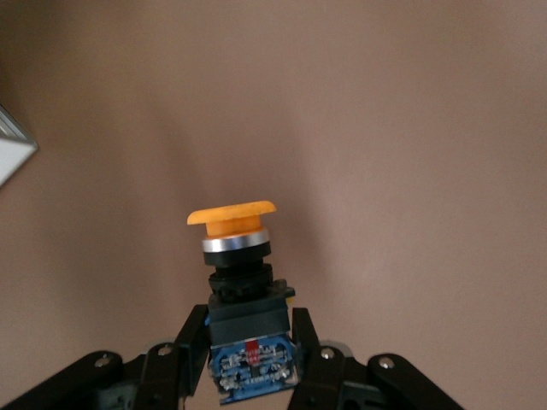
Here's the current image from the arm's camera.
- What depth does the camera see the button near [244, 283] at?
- 0.136 m
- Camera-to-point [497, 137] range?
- 0.313 m
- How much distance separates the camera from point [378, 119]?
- 0.324 m
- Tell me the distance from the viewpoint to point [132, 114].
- 0.348 m
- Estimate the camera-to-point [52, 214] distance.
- 0.356 m
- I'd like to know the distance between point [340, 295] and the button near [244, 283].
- 0.213 m
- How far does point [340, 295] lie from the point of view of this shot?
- 0.326 m
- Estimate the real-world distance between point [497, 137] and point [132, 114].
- 0.366 m
